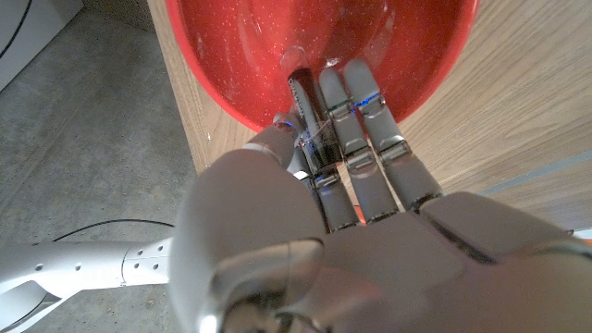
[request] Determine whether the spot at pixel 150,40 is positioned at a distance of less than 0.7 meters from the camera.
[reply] no
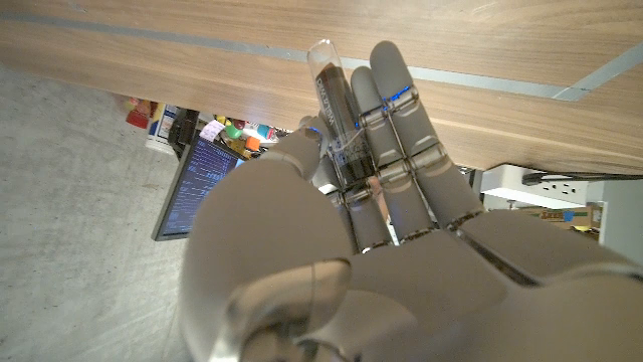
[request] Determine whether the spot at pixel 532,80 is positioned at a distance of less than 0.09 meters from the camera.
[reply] no
